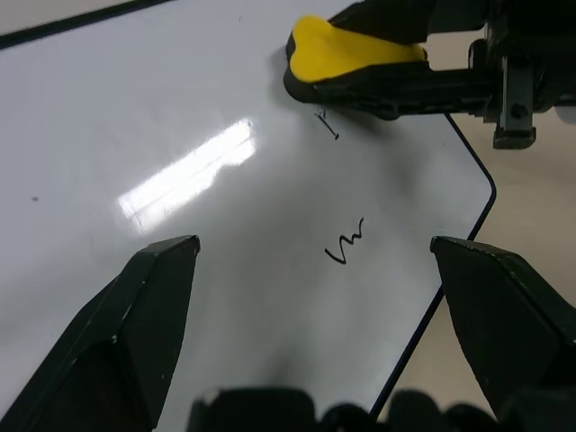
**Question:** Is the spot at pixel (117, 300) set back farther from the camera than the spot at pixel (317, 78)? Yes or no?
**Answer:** no

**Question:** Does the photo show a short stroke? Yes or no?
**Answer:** yes

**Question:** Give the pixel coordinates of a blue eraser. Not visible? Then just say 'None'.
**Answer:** None

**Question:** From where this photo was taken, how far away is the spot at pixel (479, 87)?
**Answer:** 142 mm

